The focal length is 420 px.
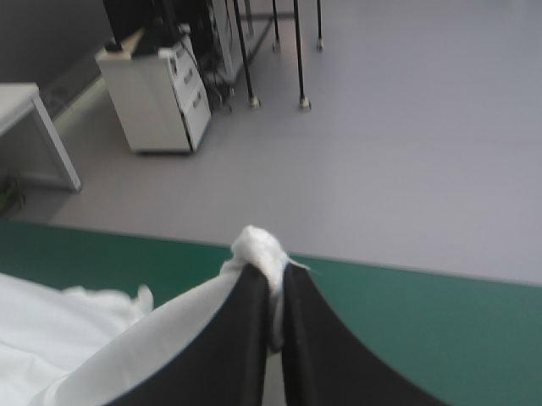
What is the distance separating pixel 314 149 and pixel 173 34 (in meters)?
0.946

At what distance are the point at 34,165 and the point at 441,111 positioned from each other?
2.299 m

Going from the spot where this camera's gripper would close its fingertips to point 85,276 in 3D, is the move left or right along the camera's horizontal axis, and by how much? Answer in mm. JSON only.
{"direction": "left", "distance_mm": 355}

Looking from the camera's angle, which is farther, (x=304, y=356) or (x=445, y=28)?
(x=445, y=28)

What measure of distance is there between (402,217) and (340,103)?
103.0 cm

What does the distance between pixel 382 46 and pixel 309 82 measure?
70.8 centimetres

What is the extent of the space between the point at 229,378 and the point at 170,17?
2.246m

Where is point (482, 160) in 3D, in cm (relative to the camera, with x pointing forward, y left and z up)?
(208.4, -104.8, 11.5)

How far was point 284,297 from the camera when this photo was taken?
0.099 m

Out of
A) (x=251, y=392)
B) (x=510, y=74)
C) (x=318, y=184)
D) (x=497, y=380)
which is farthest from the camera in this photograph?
(x=510, y=74)

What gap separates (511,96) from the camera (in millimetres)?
2477

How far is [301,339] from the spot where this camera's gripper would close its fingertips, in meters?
0.043

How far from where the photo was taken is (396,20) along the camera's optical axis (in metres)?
3.467

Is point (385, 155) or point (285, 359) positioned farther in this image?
point (385, 155)

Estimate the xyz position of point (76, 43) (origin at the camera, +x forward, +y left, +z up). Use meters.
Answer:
(3.073, 1.407, 1.020)

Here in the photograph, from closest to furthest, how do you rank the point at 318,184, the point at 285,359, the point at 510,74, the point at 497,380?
1. the point at 285,359
2. the point at 497,380
3. the point at 318,184
4. the point at 510,74

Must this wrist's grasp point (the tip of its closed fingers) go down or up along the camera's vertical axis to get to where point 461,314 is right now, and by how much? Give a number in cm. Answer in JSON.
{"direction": "down", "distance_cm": 17.4}

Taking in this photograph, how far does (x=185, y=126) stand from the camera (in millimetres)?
2340

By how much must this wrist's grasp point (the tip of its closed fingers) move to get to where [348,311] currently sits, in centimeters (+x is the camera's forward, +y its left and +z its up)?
(56.7, -12.7, -17.9)

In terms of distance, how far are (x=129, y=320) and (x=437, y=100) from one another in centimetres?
232.9

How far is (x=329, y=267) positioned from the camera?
30.15 inches

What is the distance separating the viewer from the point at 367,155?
7.283 ft

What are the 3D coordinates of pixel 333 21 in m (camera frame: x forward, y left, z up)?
(3.626, -0.545, 1.398)

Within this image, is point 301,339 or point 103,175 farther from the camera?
point 103,175

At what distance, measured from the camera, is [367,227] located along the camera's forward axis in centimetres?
183.5

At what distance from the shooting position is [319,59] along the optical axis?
311.8 cm

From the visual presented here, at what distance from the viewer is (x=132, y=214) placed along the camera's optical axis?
2118 millimetres
